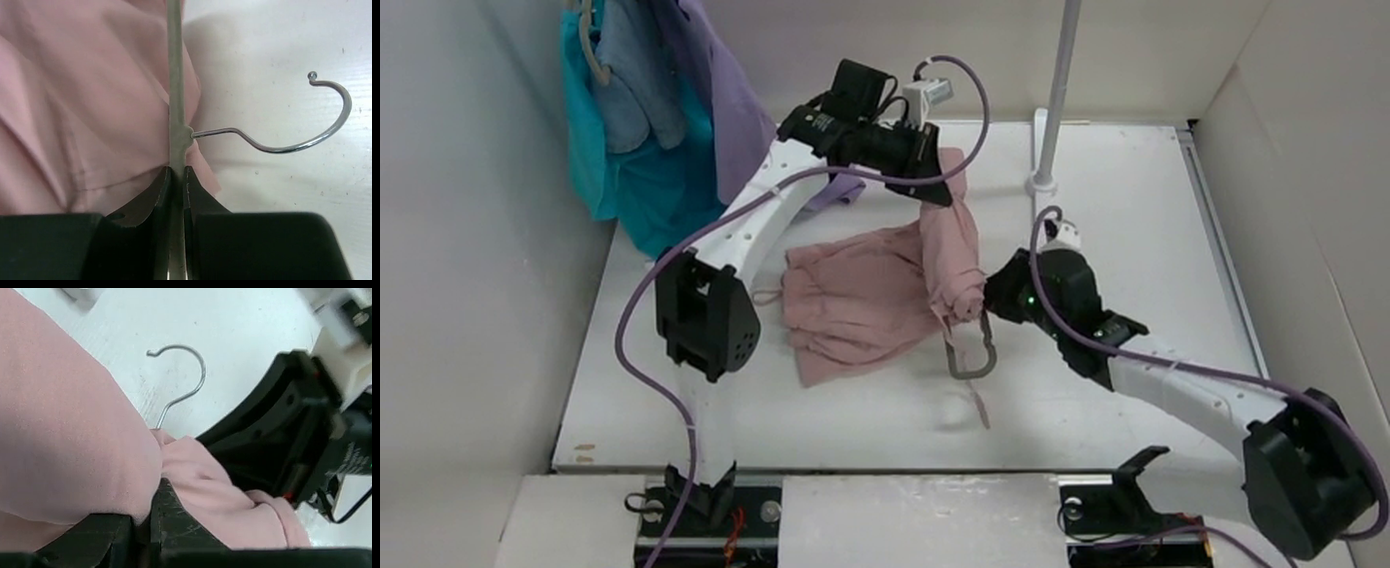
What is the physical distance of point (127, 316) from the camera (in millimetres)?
409

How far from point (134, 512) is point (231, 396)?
0.400m

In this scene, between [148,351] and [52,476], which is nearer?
[52,476]

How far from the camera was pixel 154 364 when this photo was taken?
1.396 ft

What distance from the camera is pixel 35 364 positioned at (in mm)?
123

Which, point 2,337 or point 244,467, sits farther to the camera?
point 244,467

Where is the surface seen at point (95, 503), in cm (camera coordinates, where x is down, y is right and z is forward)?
(2.3, -2.8, 11.4)

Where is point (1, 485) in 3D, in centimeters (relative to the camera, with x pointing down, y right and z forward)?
(1.9, -6.2, 12.3)

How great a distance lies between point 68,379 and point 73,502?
0.040m

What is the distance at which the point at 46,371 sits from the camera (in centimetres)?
12.2

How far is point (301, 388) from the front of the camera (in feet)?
0.784

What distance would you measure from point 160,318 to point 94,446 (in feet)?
1.134

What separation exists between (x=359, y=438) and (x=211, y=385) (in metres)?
0.247

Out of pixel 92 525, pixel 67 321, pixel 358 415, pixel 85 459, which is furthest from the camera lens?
pixel 67 321

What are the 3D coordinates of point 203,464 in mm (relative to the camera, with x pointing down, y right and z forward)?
(19, 9, 196)

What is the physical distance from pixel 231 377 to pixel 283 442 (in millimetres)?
252

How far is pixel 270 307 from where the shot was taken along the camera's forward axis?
558 millimetres

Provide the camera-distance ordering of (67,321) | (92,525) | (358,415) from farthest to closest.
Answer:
(67,321), (358,415), (92,525)

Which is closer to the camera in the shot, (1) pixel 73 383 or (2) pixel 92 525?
(2) pixel 92 525

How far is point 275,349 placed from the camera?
55.8 cm

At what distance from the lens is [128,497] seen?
11.3 cm

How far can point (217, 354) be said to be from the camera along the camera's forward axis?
1.600 ft

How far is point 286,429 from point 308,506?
0.372 meters
